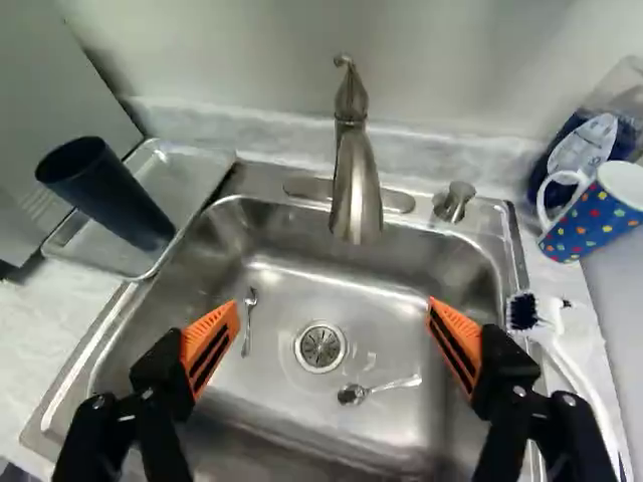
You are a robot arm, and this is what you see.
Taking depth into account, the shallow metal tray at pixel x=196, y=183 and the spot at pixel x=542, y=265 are 26.0 inches apart.
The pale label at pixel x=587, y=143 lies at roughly 12.4 inches from the camera.
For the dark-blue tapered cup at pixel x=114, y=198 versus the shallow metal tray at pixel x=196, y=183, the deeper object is the shallow metal tray.
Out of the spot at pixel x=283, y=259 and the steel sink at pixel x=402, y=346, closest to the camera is the steel sink at pixel x=402, y=346.
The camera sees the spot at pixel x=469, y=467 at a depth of 12.9 inches.
